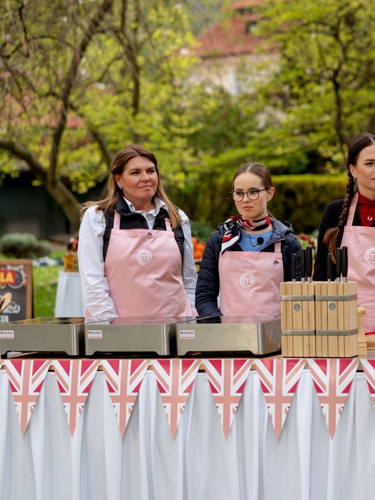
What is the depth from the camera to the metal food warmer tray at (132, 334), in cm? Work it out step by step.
Edge pixels: (85, 322), (194, 319)
Actual span across the line of sight ~ 38.3 cm
Apparent span = sqrt((194 - 85)**2 + (322 - 319)**2) = 109 px
Focal length ~ 1900 px
Distance = focal length * actual span / apparent span = 1900 * 38.3 / 109 = 667.6 cm
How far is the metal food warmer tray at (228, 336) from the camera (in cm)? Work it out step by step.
Edge pixels: (176, 336), (281, 336)
Actual span across the line of sight ~ 36.3 cm
Apparent span = 281 - 176 = 105 px
Distance = focal length * actual span / apparent span = 1900 * 36.3 / 105 = 656.9 cm
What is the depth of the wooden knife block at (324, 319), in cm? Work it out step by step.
Edge pixels: (280, 320), (358, 320)
Actual span across the line of sight ~ 26.0 cm
Apparent span = 358 - 280 = 78 px
Distance = focal length * actual span / apparent span = 1900 * 26.0 / 78 = 633.3 cm
